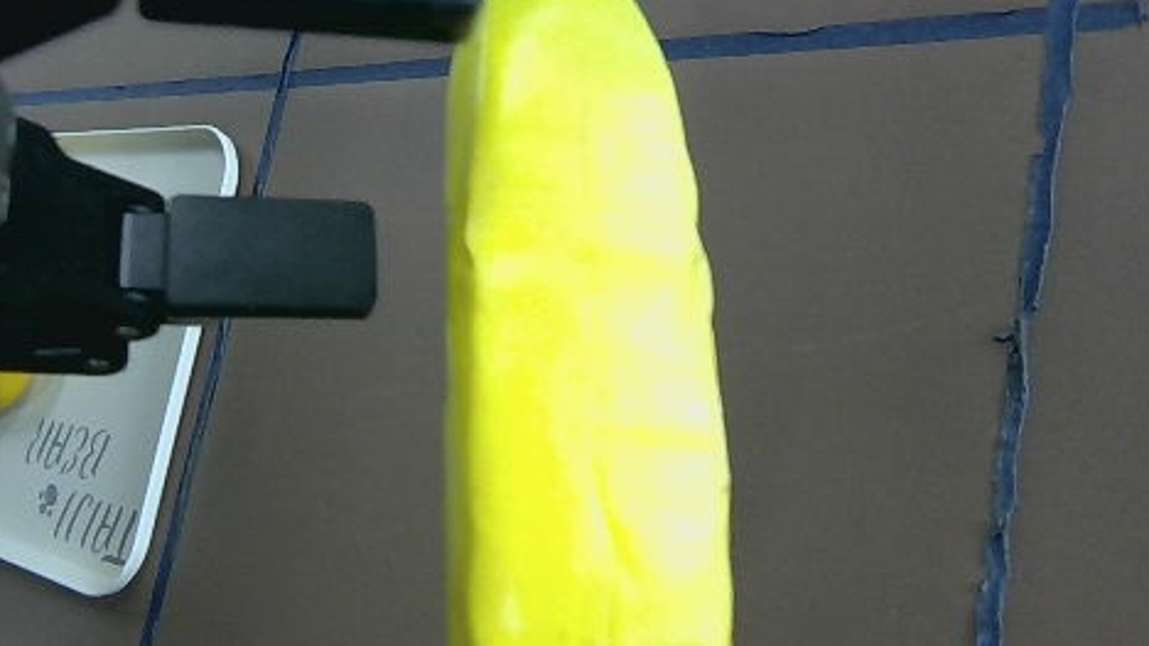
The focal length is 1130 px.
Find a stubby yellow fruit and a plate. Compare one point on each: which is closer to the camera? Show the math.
Stubby yellow fruit: at (585, 418), depth ≈ 12.6 cm
Plate: at (50, 485), depth ≈ 67.5 cm
Depths: 12.6 < 67.5
Closer to the camera: stubby yellow fruit
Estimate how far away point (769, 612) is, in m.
0.394
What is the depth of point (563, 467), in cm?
12.4
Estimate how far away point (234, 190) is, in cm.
64.1
